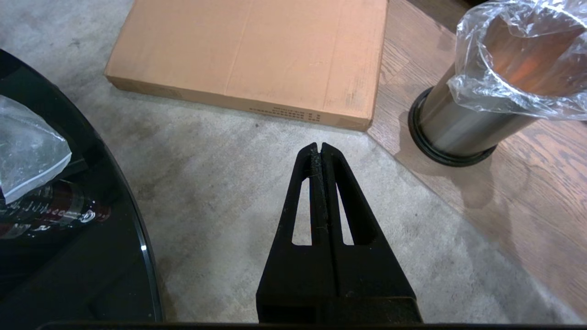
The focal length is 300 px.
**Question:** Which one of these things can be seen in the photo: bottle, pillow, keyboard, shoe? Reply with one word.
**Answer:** Bottle

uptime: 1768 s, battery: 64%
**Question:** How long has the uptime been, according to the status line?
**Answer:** The uptime is 1768 seconds.

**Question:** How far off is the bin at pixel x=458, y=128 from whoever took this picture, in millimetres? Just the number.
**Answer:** 642

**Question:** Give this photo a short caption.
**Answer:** Gripper above a grey floor covering, near a box and bin

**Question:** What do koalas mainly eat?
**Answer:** Eucalyptus leaves

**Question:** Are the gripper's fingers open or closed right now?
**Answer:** The gripper is closed, with its two fingertips together.

